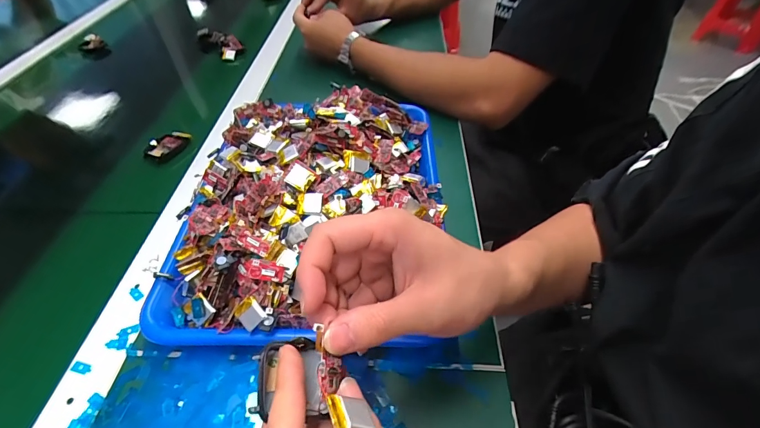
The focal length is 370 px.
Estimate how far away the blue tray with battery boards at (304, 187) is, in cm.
37.8
